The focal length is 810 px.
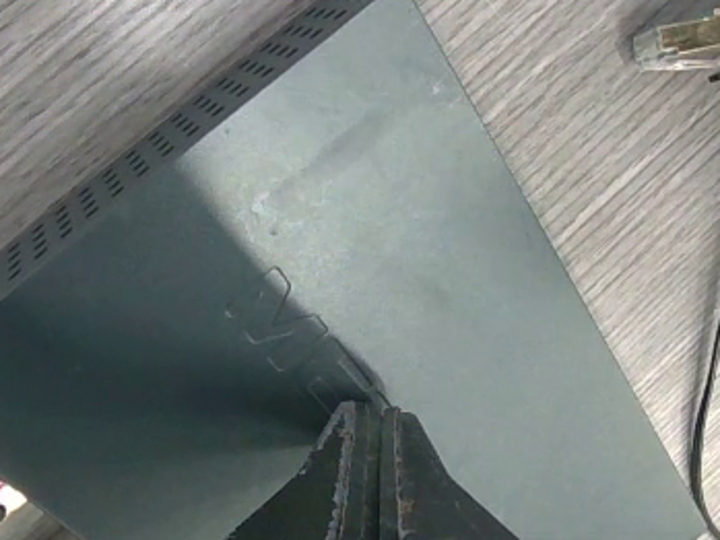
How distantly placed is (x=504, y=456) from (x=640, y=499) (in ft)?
0.15

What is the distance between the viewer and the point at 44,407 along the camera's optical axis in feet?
0.42

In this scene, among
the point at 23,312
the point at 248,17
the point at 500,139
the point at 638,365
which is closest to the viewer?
the point at 23,312

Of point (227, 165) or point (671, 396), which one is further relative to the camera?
point (671, 396)

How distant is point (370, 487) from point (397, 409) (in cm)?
3.9

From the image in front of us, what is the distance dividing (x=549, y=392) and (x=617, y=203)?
5.0 centimetres

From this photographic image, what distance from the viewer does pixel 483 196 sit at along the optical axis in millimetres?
148

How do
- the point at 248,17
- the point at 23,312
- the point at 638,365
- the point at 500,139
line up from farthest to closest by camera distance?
the point at 638,365 → the point at 500,139 → the point at 248,17 → the point at 23,312

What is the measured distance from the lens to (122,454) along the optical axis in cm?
13.6

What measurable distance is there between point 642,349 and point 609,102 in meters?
0.07

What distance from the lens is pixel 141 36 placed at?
140mm

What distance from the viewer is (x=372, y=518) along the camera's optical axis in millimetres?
92

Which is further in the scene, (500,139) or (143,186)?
(500,139)

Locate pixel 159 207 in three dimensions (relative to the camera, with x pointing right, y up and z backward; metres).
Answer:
(-0.030, 0.009, -0.126)

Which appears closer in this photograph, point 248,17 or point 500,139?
point 248,17

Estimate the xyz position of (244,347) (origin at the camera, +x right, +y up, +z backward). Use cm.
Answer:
(-1.9, -1.3, -13.7)

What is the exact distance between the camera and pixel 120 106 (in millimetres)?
142

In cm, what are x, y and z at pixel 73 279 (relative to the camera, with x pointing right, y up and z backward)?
(-4.3, -0.2, -12.4)

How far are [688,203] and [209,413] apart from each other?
129 mm

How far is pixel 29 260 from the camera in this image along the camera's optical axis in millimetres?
127

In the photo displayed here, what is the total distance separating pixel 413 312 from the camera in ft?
0.49

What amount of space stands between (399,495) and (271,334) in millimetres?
49

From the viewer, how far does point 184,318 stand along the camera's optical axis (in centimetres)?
13.2
